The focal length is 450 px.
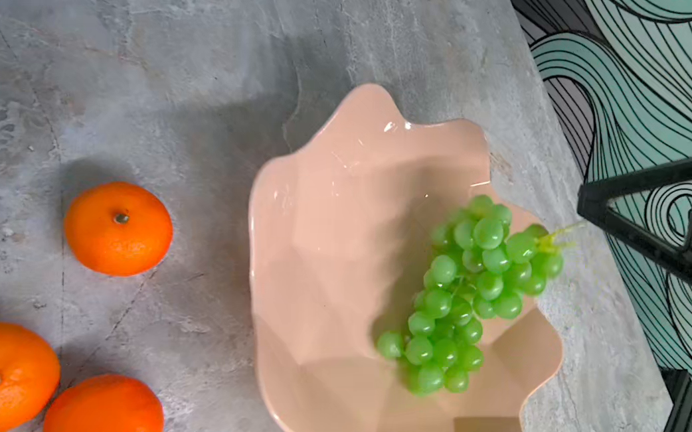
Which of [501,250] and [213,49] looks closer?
[501,250]

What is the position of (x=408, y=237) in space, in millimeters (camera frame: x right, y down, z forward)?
(50, 16, 348)

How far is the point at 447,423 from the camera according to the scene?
0.294 metres

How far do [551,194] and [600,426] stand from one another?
9.86 inches

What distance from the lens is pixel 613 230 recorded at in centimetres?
21.5

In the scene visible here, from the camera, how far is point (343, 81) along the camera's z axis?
14.43 inches

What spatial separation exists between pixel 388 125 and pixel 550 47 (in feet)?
1.286

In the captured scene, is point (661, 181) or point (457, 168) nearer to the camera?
point (661, 181)

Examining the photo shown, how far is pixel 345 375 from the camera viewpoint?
0.926 feet

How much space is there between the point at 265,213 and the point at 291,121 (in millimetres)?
113

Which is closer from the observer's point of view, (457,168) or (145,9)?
(145,9)

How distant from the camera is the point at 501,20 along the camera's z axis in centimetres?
50.6

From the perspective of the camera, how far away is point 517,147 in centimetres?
46.3

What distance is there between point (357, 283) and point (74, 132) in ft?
0.549

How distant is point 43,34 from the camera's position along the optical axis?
277mm

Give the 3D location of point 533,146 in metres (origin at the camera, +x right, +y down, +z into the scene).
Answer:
(0.209, -0.073, 0.481)

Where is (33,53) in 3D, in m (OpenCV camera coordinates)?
(-0.146, -0.070, 0.272)

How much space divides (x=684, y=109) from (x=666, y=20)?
0.096m

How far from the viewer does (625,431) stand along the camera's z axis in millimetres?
440

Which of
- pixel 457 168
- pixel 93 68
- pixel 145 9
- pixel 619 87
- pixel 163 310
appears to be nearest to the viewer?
pixel 163 310

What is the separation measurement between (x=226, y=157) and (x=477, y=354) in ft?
0.651

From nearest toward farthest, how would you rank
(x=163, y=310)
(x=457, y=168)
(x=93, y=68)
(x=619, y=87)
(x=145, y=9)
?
1. (x=163, y=310)
2. (x=93, y=68)
3. (x=145, y=9)
4. (x=457, y=168)
5. (x=619, y=87)

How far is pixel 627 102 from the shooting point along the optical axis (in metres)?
0.525
